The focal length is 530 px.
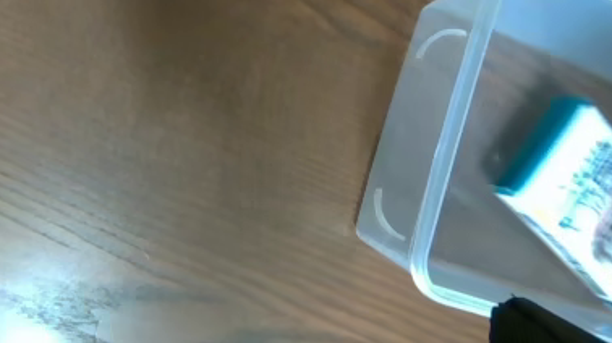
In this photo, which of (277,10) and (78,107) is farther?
(277,10)

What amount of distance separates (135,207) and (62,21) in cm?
11.5

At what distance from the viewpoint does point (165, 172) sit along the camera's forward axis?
0.305 metres

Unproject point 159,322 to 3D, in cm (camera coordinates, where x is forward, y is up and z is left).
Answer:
(31.0, -9.0, 8.8)

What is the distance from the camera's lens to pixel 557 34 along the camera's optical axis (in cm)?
36.5

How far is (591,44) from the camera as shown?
366mm

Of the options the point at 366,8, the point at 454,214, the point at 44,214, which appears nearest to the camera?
the point at 44,214

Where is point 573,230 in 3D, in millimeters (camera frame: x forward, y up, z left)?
(368, -38, -173)

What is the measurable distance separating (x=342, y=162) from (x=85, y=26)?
17.7 cm

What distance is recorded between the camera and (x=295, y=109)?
0.329 m

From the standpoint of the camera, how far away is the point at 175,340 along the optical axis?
314mm

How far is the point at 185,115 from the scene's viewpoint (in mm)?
307

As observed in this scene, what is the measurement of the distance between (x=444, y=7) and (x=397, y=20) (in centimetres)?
3.7

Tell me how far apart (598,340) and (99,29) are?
28.1 cm

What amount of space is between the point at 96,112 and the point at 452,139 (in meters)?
0.193

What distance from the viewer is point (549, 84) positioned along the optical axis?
388mm

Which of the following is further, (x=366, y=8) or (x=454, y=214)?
(x=454, y=214)

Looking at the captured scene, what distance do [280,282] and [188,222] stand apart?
0.070m

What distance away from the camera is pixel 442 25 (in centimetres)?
31.1

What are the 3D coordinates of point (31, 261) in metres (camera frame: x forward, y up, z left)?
(0.284, -0.051, 0.155)

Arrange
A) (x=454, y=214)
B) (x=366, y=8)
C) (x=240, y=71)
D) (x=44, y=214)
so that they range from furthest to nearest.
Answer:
(x=454, y=214), (x=366, y=8), (x=240, y=71), (x=44, y=214)

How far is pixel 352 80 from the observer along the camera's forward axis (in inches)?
13.39
